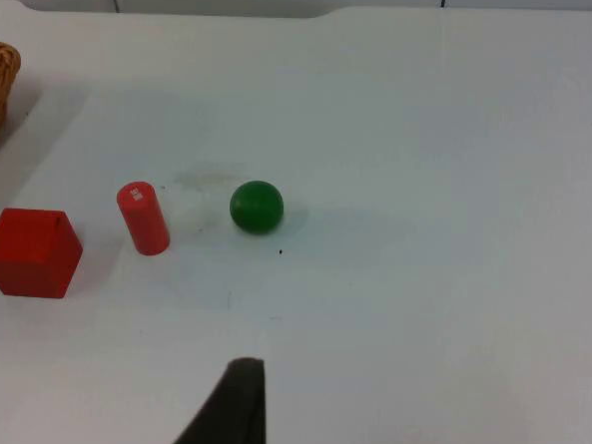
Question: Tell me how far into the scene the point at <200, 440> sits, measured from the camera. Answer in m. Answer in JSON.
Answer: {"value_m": 0.080}

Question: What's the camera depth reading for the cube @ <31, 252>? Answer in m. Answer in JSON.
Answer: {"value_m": 0.445}

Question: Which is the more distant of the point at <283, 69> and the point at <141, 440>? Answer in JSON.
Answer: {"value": "point at <283, 69>"}

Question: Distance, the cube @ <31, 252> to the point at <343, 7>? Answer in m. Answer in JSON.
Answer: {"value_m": 0.478}

